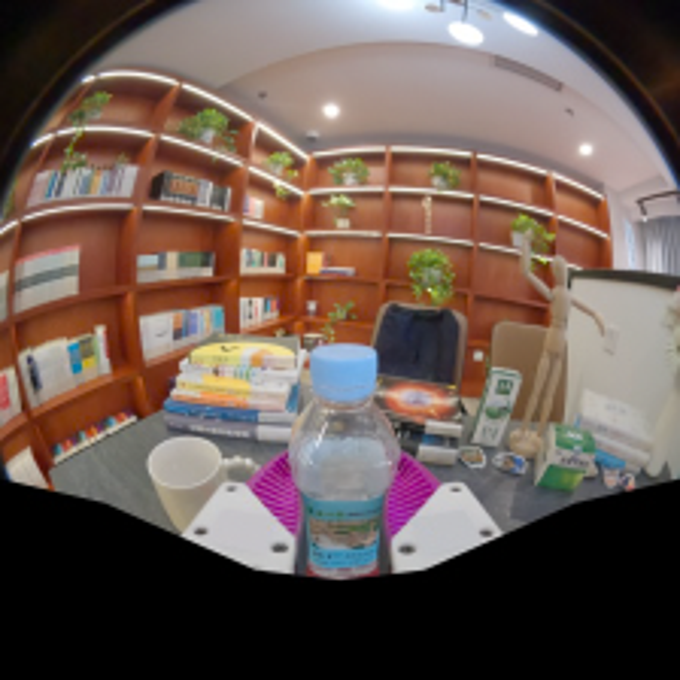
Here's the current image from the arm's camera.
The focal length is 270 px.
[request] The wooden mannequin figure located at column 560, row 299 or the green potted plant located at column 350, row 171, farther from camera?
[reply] green potted plant
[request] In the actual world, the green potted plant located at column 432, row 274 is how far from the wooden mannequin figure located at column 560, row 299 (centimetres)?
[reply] 182
